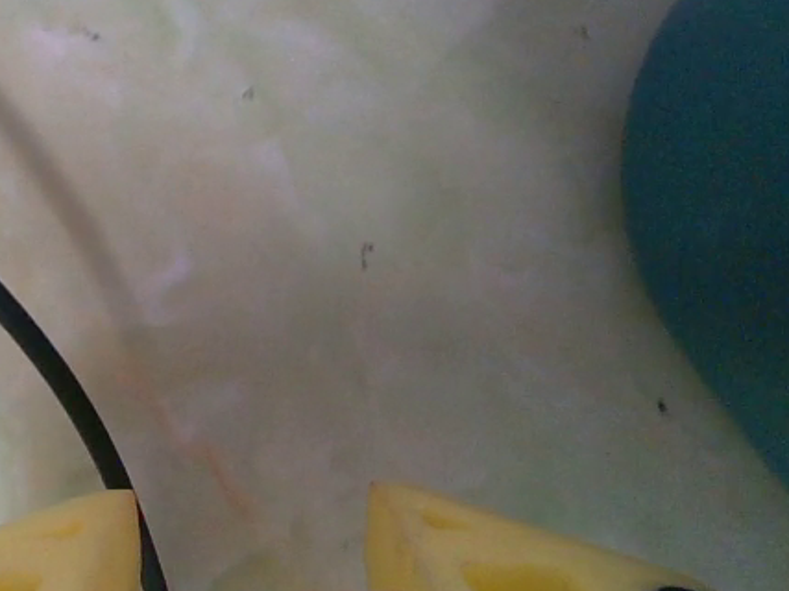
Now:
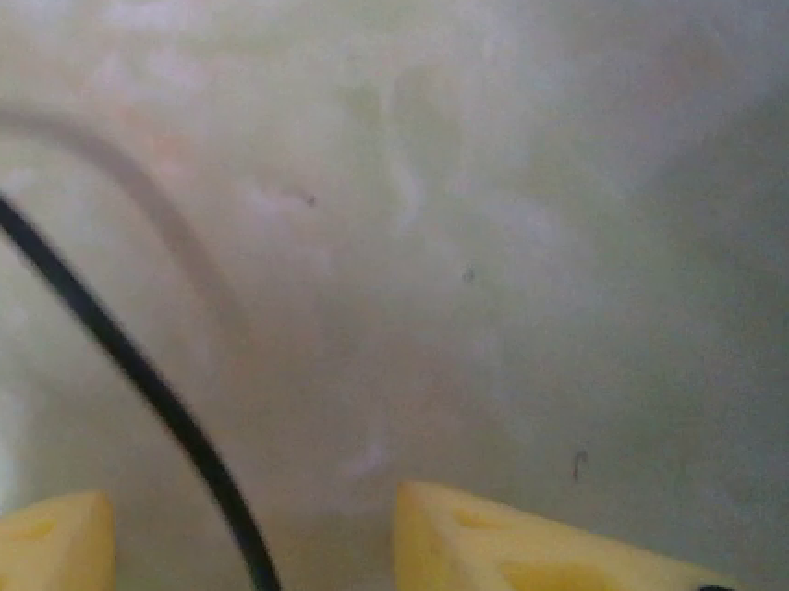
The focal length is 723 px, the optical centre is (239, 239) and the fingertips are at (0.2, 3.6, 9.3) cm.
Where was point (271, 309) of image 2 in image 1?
[69, 141]
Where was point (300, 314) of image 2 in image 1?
[97, 143]
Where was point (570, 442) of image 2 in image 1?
[356, 235]
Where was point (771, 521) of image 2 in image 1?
[536, 283]
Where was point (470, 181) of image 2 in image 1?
[241, 7]
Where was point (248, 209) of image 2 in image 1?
[36, 50]
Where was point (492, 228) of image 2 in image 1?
[265, 47]
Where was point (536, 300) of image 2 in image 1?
[312, 106]
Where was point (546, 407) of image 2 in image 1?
[332, 205]
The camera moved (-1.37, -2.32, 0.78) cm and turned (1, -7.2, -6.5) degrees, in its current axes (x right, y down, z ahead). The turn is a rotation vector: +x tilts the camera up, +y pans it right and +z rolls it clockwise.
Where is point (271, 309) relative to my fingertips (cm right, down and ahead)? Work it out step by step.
Match in image 1: (69, 141)
Lens distortion: small
Without the rotation = (69, 141) rotated by (-1, 7.2, 6.5) degrees = (174, 143)
Shift in y = 143 − 309 = -166 px
Pixels from centre = 143 − 239 = -96 px
Depth = (focal length × move down − pixels from centre × move ahead) ÷ shift = (723 × (-2.32) − (-96) × 0.78) ÷ (-166) = (-1677.36 − (-74.88)) ÷ (-166) = -1602.48 ÷ (-166) = 9.7 cm
Right of the camera = (x − centre x) × depth ÷ focal length = (271 − 239) × 9.7 ÷ 723 = 0.4 cm
Down from the camera = (y − centre y) × depth ÷ focal length = (309 − 239) × 9.7 ÷ 723 = 0.9 cm
From the fingertips = (right, down, depth) − fingertips = (0.4, 0.9, 9.7) − (0.2, 3.6, 9.3) = (0.2, -2.7, 0.4) cm
Between the fingers? no
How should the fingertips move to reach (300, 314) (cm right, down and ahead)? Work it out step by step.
Match in image 1: (97, 143)
Lens distortion: small
Without the rotation = (97, 143) rotated by (-1, 7.2, 6.5) degrees = (200, 147)
Shift in y = 147 − 314 = -167 px
Pixels from centre = 147 − 239 = -92 px
Depth = (focal length × move down − pixels from centre × move ahead) ÷ shift = (723 × (-2.32) − (-92) × 0.78) ÷ (-167) = (-1677.36 − (-71.76)) ÷ (-167) = -1605.6 ÷ (-167) = 9.6 cm
Right of the camera = (x − centre x) × depth ÷ focal length = (300 − 239) × 9.6 ÷ 723 = 0.8 cm
Down from the camera = (y − centre y) × depth ÷ focal length = (314 − 239) × 9.6 ÷ 723 = 1.0 cm
From the fingertips = (right, down, depth) − fingertips = (0.8, 1.0, 9.6) − (0.2, 3.6, 9.3) = (0.6, -2.6, 0.3) cm
Between the fingers? no
